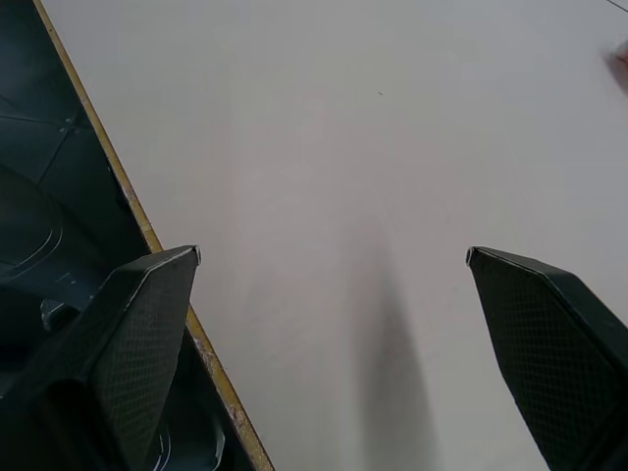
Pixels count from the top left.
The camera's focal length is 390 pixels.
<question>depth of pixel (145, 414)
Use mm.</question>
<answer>69 millimetres</answer>
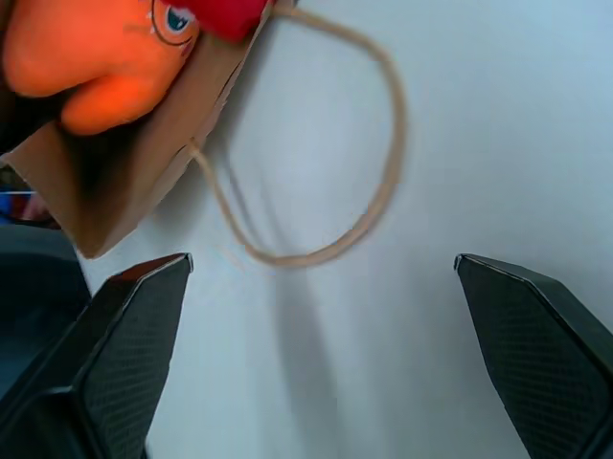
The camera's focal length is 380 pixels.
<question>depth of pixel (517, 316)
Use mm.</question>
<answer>74 millimetres</answer>
